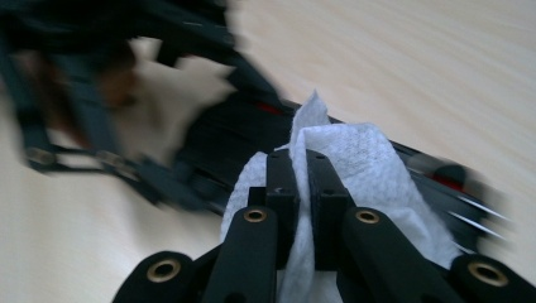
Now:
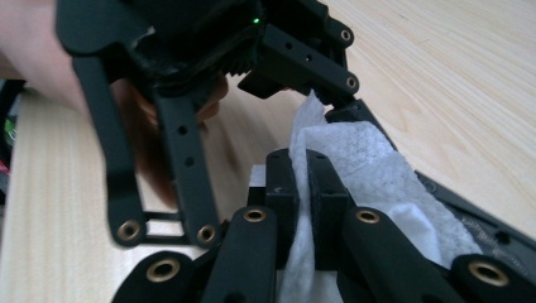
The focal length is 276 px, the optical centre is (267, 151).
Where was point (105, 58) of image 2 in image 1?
[4, 24]
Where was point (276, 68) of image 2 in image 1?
[170, 29]
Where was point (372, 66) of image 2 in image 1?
[291, 33]
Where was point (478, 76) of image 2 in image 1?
[382, 31]
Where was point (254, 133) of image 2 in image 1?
[184, 100]
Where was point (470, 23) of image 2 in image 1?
out of view
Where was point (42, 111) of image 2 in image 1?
out of view
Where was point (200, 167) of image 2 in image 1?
[103, 107]
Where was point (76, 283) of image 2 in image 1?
[27, 238]
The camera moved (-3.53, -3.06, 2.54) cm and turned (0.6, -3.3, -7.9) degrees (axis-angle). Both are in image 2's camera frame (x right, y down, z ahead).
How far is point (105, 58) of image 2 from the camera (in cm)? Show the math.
Same point in image 1: (4, 24)
Lens distortion: small
Corrected for the turn = (4, 24) rotated by (-0.6, 3.3, 7.9) degrees = (52, 2)
Disparity in y = 2 − 58 = -56 px
Pixels from centre = 2 − 151 = -149 px
Depth = (focal length × move down − pixels from centre × move ahead) ÷ disparity = (276 × (-3.06) − (-149) × 2.54) ÷ (-56) = (-844.56 − (-378.46)) ÷ (-56) = -466.1 ÷ (-56) = 8.3 cm
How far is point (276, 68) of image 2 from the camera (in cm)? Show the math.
Same point in image 1: (170, 29)
Lens distortion: small
Corrected for the turn = (170, 29) rotated by (-0.6, 3.3, 7.9) degrees = (205, 24)
Disparity in x = 205 − 276 = -71 px
Pixels from centre = 205 − 267 = -62 px
Depth = (focal length × move right − pixels from centre × move ahead) ÷ disparity = (276 × (-3.53) − (-62) × 2.54) ÷ (-71) = (-974.28 − (-157.48)) ÷ (-71) = -816.8 ÷ (-71) = 11.5 cm
